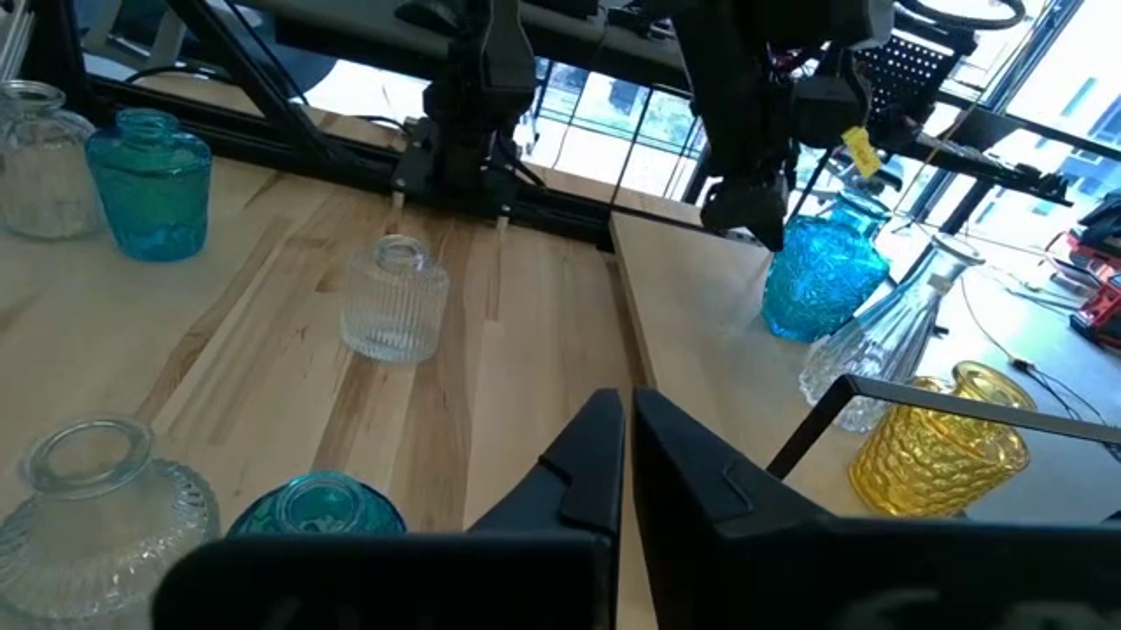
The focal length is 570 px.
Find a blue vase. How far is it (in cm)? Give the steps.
Location: (149, 160)
Edge pixels: (148, 111), (148, 259)
Size in pixels = 259 - 111 = 148 px
Real size ≈ 10.3 cm
Depth = focal length · real size / size in pixels = 570 · 10.3 / 148 = 39.7 cm
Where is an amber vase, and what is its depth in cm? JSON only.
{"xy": [936, 457], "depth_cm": 32.5}
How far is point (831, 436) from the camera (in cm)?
40.6
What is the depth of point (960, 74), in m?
2.09
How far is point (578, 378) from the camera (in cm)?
44.9
